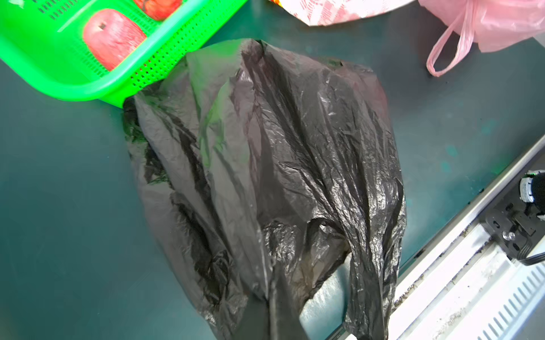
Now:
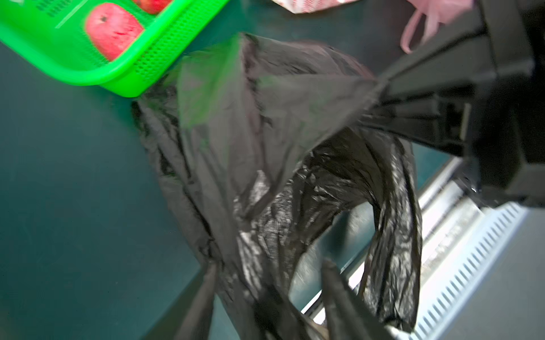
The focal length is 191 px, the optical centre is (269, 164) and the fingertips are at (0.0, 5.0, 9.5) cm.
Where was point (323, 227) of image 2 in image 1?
[333, 267]
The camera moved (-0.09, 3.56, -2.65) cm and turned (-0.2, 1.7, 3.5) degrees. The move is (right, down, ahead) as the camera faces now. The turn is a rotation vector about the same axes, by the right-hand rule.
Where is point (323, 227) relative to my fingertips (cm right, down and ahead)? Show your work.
In image 1: (333, 267)
Lens distortion: small
Corrected for the turn = (333, 267) rotated by (0.2, -1.7, -3.5) degrees = (333, 261)
Disparity in y = 261 - 227 = 34 px
Pixels from centre = 261 - 164 = 97 px
Depth = (focal length * move down - pixels from centre * move ahead) / disparity = (191 * 3.56 - 97 * (-2.65)) / 34 = (679.96 - (-257.05)) / 34 = 937.01 / 34 = 27.6 cm
Right of the camera: about 7.8 cm
Down from the camera: about 8.5 cm
Offset = (right, down, depth) - fingertips = (7.8, 8.5, 27.6) - (0.0, 5.0, 9.5) = (7.8, 3.5, 18.1) cm
Between the fingers? no
